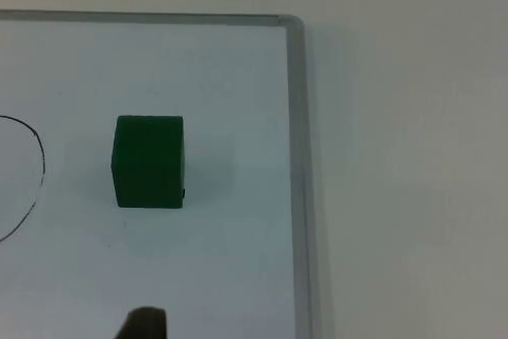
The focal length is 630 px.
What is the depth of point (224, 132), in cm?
51.6
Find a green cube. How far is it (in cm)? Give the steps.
Location: (150, 162)
Opposite edges: (147, 116), (147, 208)
Size in the image = 208 - 116 = 92 px
True size: about 6.8 cm
Depth = focal length * true size / size in the image = 630 * 6.8 / 92 = 46.6 cm
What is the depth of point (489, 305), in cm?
41.0
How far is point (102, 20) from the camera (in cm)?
62.2
